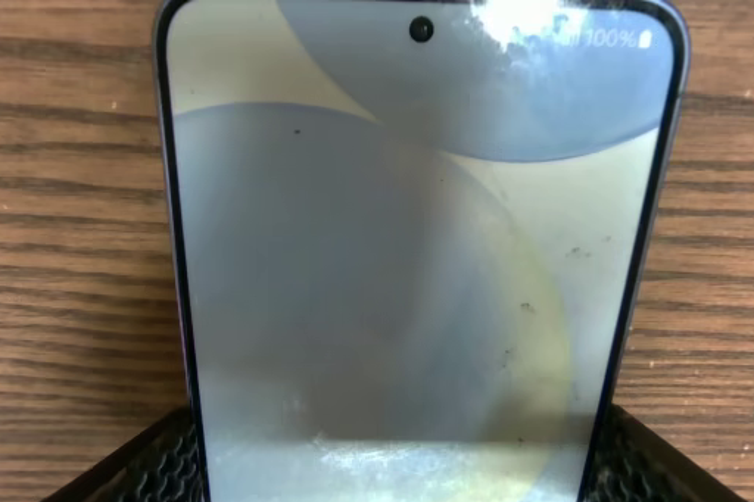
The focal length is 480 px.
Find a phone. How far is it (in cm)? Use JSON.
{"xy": [416, 145], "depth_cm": 6.7}
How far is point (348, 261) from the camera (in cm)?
7.3
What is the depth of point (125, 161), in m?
0.081
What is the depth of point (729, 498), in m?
0.065
